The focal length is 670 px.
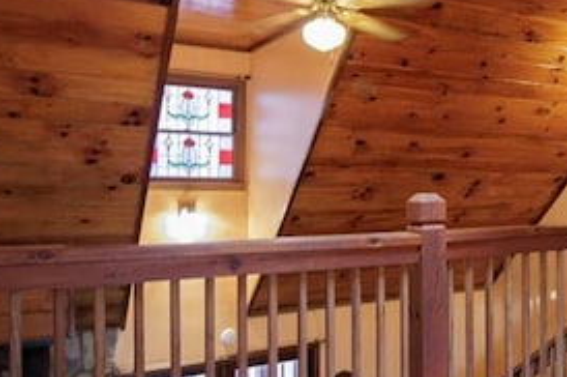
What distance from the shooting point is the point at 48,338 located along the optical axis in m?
5.50

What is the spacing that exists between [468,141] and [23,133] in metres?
2.81

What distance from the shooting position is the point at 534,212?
5728 mm

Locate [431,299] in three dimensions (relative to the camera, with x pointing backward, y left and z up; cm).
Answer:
(-301, -68, -51)

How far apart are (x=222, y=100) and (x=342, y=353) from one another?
2.54m

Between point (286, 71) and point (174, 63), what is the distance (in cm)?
110

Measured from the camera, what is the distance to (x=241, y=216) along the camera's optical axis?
5.84 meters

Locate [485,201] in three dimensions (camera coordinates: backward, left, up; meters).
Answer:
(-5.42, -1.70, -0.11)

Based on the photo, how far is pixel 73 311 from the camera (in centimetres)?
537

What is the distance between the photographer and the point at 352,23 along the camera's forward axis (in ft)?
11.1

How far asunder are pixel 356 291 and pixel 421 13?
1.64 m

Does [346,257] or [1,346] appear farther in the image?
[1,346]

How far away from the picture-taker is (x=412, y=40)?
12.6 ft

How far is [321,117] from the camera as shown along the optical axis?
4.26 metres

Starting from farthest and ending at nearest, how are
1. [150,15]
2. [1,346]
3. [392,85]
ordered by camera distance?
[1,346] > [392,85] > [150,15]

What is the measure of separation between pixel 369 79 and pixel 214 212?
7.34 ft

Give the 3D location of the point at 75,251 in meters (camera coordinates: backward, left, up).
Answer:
(-2.49, 0.68, -0.22)

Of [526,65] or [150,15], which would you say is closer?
[150,15]

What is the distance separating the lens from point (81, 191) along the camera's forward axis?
14.5ft

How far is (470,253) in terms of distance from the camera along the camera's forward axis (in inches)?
124

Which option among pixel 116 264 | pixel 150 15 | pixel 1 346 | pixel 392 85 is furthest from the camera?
pixel 1 346

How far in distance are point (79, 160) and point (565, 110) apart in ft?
11.0

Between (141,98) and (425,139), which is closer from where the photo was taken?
(141,98)
